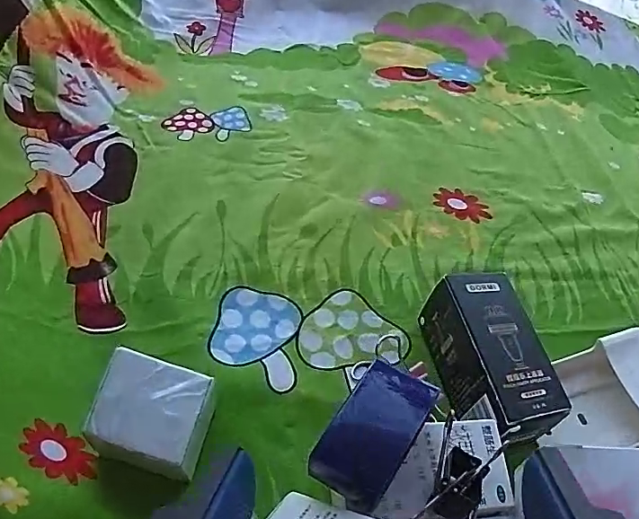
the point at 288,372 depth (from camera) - 26.3 centimetres.
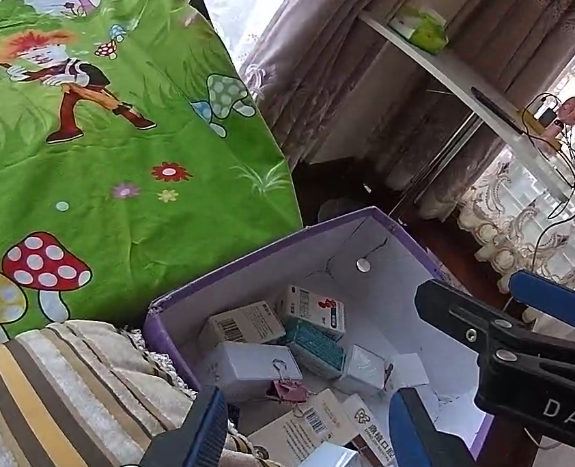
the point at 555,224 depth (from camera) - 138.1 centimetres.
